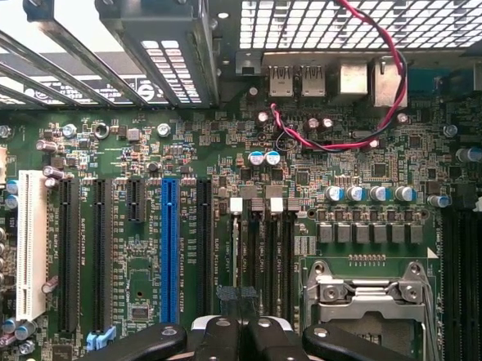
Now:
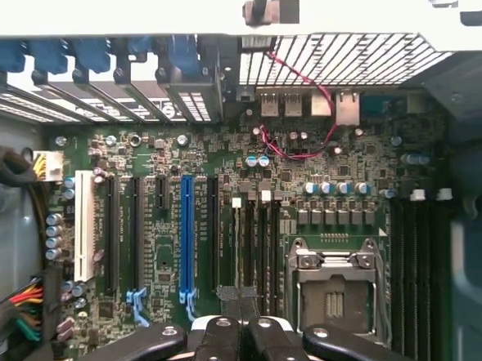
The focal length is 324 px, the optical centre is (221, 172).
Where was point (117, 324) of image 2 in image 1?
out of view
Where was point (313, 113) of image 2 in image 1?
[343, 90]
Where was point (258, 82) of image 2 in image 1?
[266, 46]
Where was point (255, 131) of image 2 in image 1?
[261, 118]
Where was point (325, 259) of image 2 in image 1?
[356, 290]
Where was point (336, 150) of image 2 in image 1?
[372, 143]
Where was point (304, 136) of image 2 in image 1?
[327, 124]
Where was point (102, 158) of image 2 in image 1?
[58, 154]
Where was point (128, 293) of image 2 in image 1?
[90, 337]
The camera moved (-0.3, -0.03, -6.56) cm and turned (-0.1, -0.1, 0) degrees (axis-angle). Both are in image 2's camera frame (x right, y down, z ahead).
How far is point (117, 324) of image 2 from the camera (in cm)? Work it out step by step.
Match in image 1: out of view, so can't triangulate
Depth ≈ 25.9 cm
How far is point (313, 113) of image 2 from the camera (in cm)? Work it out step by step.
Match in image 1: (343, 90)
Lens distortion: small
Without the rotation = (343, 90) rotated by (0.1, 0.1, 0) degrees = (344, 89)
Parallax in x = 344 − 313 = 31 px
Pixels from centre = 344 − 221 = 123 px
Depth = (focal length × move right − pixels from centre × move ahead) / parallax = (324 × (-0.3) − 123 × (-6.56)) / 31 = (-97.2 − (-806.88)) / 31 = 709.68 / 31 = 22.9 cm
